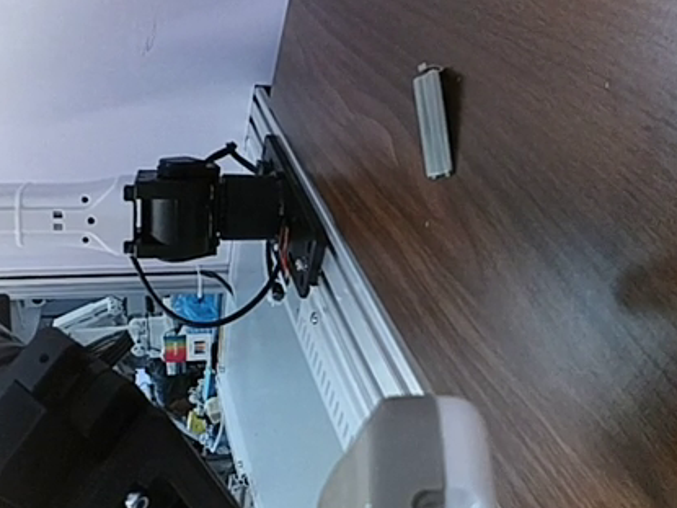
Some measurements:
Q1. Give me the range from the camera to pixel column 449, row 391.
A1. Approximately 28.7 cm

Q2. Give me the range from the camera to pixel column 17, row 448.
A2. Approximately 11.5 cm

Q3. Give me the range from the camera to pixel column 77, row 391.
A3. Approximately 13.2 cm

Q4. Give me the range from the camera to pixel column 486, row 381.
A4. Approximately 25.5 cm

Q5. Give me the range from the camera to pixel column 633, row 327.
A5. Approximately 17.4 cm

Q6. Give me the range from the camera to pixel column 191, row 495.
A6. Approximately 13.0 cm

